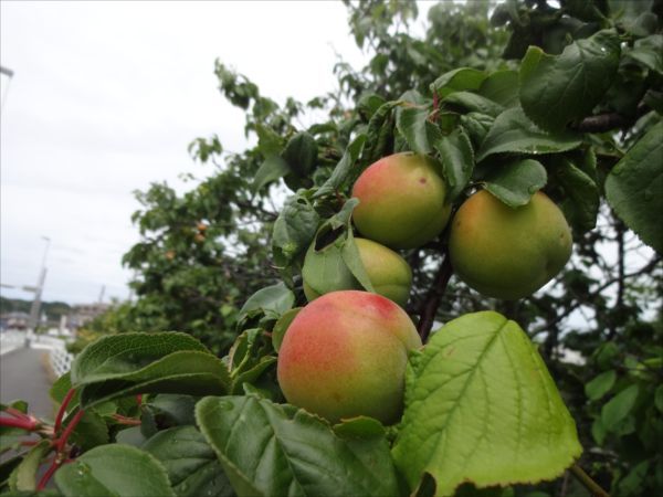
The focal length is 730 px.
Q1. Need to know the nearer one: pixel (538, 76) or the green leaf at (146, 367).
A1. The green leaf at (146, 367) is closest.

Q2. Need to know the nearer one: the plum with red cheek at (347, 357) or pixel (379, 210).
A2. The plum with red cheek at (347, 357) is closest.

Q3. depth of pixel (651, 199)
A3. I'd say 29.8 cm.

